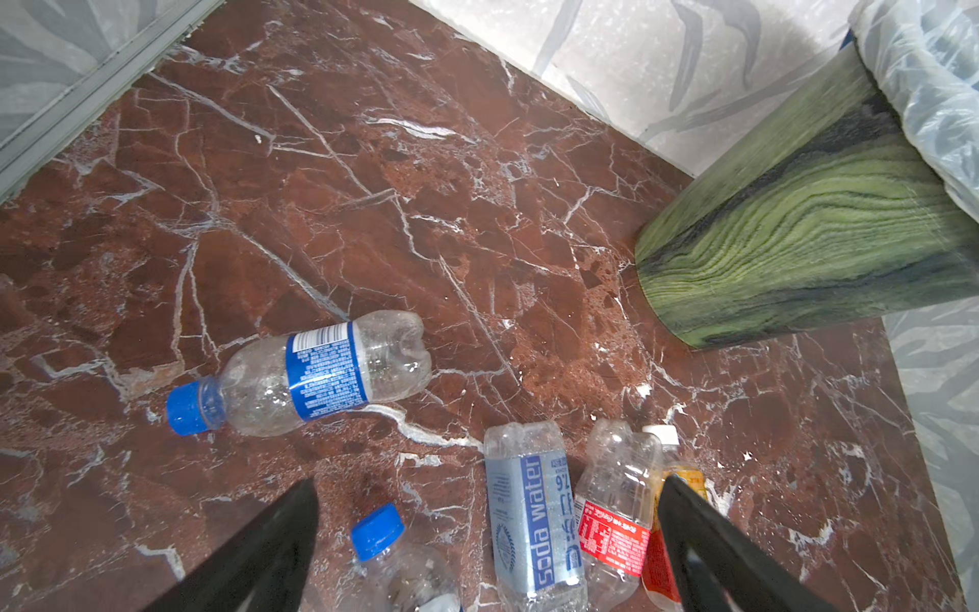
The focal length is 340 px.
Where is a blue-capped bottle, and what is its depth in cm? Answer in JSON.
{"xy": [293, 379], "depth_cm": 21.1}
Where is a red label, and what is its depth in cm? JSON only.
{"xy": [613, 538], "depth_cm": 25.4}
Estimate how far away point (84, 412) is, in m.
0.214
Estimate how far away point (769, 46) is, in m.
0.445
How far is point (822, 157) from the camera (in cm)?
26.2
